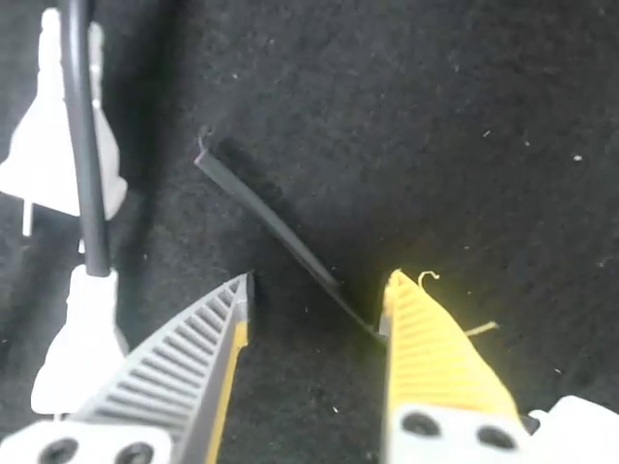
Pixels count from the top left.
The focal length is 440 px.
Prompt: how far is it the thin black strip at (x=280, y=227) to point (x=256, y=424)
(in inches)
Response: 2.5 in

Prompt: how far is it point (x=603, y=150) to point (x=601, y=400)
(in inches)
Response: 3.2 in

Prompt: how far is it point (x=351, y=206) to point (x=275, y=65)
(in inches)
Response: 1.5 in

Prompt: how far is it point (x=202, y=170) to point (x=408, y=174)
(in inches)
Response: 2.0 in

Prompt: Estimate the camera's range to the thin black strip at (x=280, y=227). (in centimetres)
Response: 11.3 cm

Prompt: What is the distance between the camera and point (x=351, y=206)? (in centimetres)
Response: 11.4 cm

